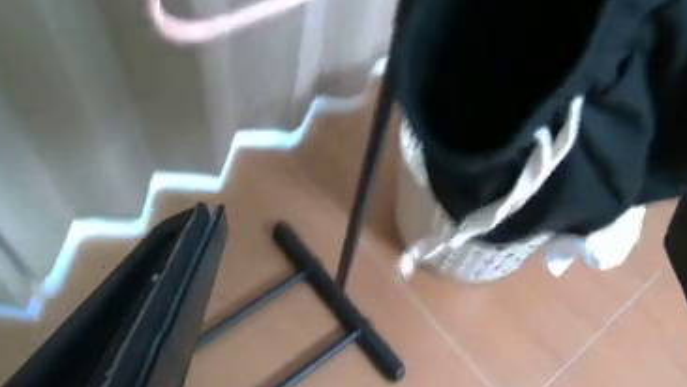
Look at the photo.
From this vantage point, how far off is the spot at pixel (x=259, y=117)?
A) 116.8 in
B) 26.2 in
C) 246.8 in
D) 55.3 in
D
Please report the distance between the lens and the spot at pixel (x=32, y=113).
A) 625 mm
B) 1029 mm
B
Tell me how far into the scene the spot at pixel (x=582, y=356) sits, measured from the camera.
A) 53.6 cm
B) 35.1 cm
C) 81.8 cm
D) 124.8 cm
D
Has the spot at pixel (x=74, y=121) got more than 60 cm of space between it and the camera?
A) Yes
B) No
A
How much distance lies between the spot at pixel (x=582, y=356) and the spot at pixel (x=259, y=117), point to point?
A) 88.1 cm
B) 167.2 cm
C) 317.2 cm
A
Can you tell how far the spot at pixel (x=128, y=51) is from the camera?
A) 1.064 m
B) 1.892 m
A
